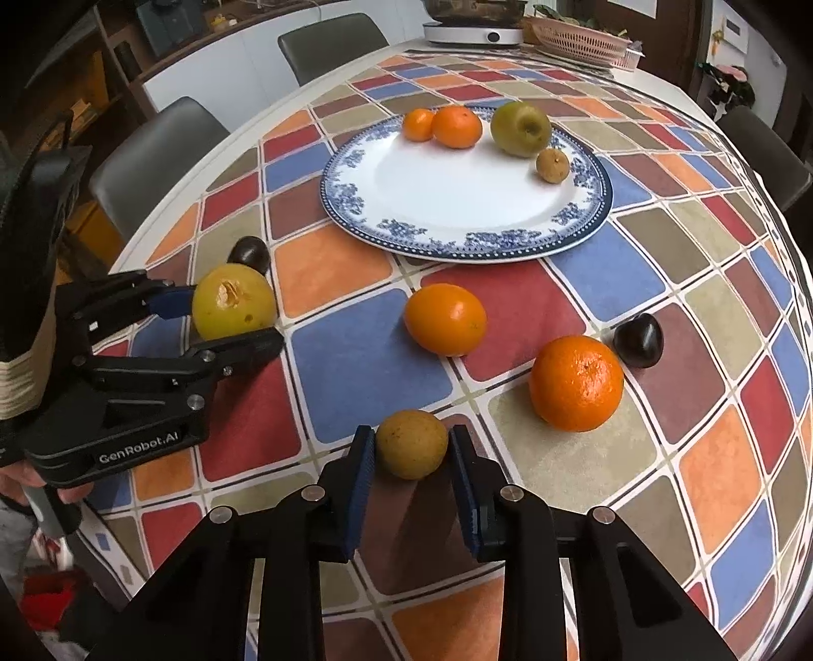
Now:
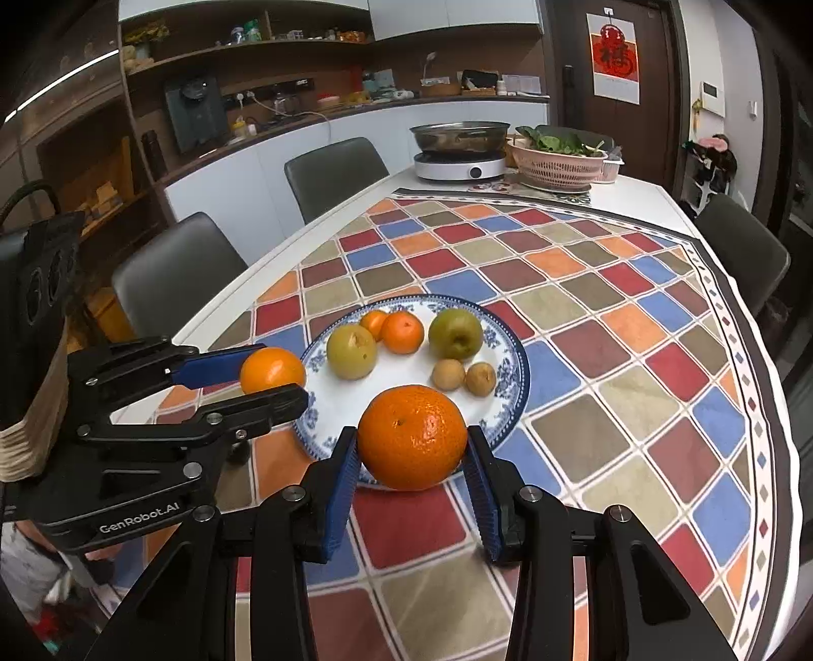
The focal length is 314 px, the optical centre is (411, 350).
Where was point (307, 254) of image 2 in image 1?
[316, 97]
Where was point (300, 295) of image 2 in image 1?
[315, 124]
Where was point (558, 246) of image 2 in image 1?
[593, 97]
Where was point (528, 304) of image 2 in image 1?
[579, 129]
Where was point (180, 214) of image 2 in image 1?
[160, 105]
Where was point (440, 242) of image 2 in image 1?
[469, 80]
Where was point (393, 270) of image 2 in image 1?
[423, 97]
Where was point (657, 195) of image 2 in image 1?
[678, 92]
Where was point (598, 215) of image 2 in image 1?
[624, 87]
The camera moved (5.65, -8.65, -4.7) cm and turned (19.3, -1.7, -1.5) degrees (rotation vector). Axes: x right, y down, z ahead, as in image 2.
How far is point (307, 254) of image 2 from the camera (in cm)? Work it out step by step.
Match in image 1: (316, 97)
Lens distortion: too large to triangulate
Estimated depth ≈ 51.9 cm
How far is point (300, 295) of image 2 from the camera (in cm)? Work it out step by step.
Match in image 1: (315, 124)
Lens distortion: too large to triangulate
Estimated depth ≈ 42.2 cm
